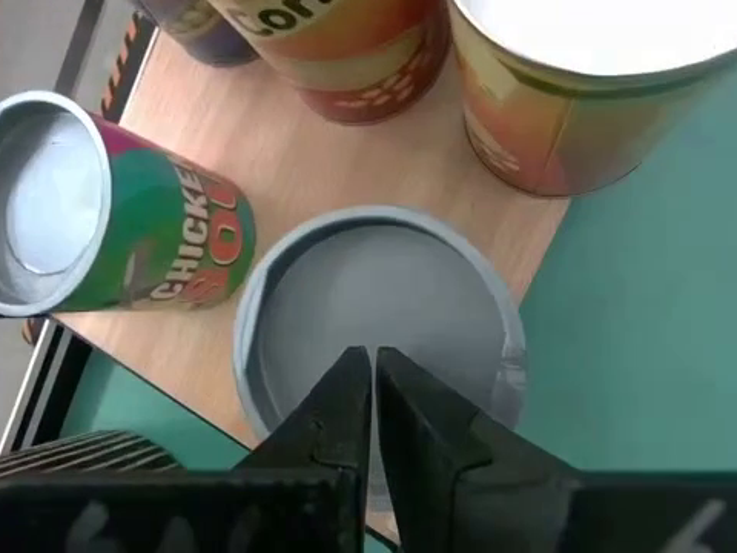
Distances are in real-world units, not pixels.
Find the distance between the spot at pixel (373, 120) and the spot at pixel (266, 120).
Close to 0.048m.
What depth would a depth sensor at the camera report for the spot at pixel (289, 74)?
I'd estimate 0.155m.
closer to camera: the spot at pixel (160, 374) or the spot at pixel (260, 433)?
The spot at pixel (260, 433), I think.
